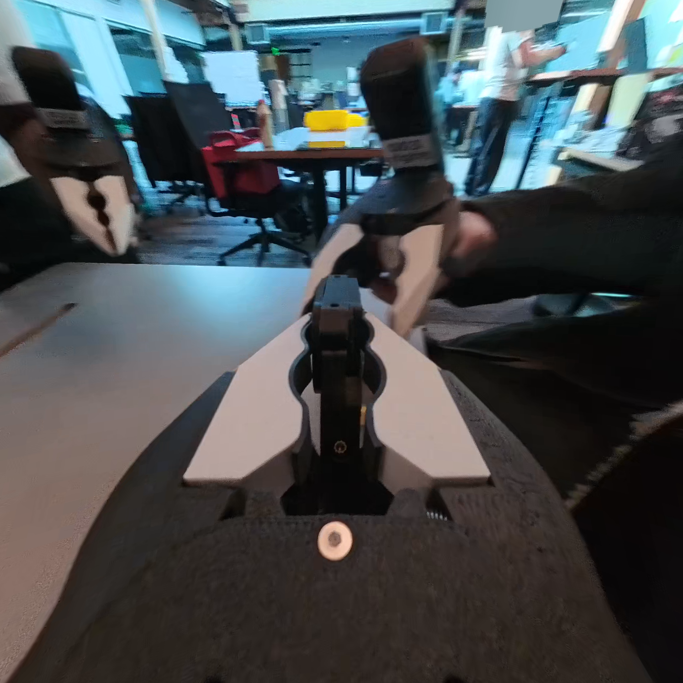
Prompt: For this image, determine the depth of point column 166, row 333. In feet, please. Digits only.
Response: 1.4

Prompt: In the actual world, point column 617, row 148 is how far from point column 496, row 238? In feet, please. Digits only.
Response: 6.6

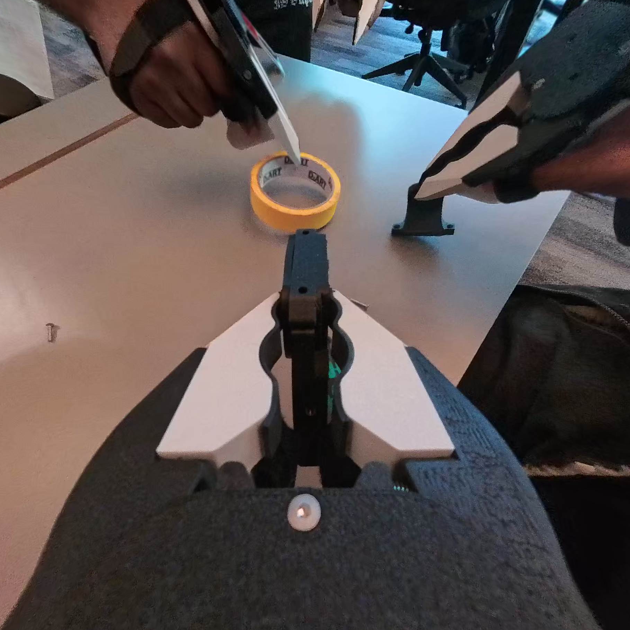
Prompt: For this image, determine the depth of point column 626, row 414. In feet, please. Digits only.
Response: 0.7

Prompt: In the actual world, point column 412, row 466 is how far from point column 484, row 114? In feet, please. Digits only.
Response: 0.9

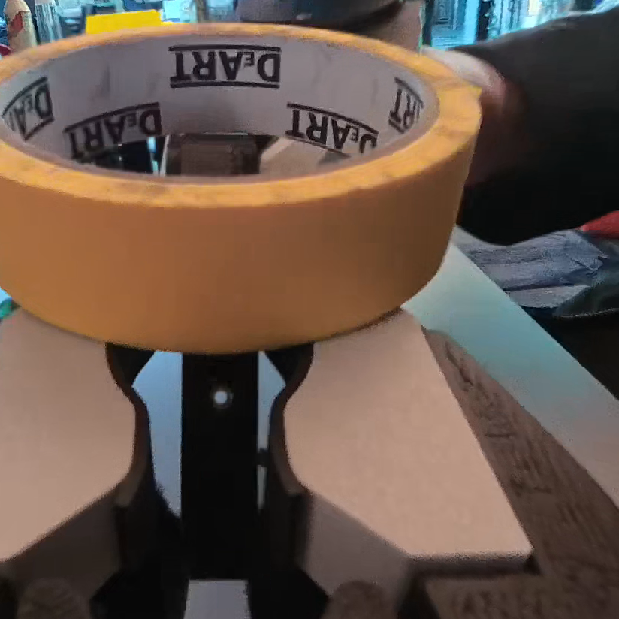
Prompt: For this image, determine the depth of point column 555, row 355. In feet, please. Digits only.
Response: 1.1

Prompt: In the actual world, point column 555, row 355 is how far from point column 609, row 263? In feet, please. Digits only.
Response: 6.5

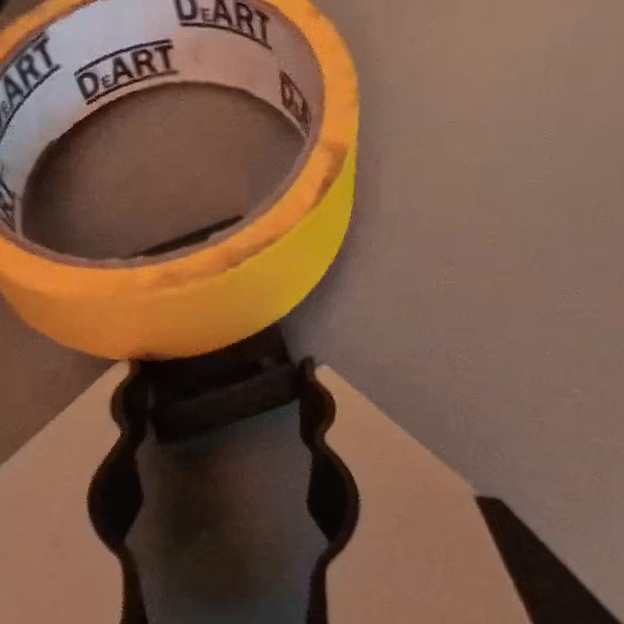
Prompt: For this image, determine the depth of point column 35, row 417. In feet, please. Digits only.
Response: 0.5

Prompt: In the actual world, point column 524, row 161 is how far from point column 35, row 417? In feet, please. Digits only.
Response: 0.5

